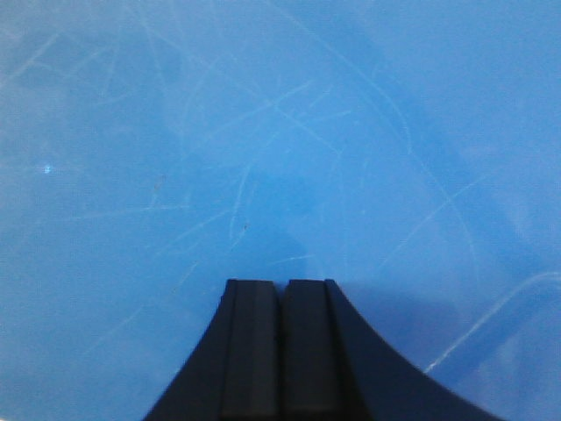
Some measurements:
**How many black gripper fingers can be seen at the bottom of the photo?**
There are two black gripper fingers.

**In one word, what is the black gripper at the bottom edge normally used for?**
Grasping

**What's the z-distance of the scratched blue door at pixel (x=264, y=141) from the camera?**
12.3 cm

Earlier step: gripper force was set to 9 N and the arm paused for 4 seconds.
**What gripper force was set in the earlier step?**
The gripper force was set to 9 N.

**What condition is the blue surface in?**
Scratched and scuffed

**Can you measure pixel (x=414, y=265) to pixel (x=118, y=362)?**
9.2 cm

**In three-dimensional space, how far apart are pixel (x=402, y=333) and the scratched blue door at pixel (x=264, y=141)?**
7.2 cm

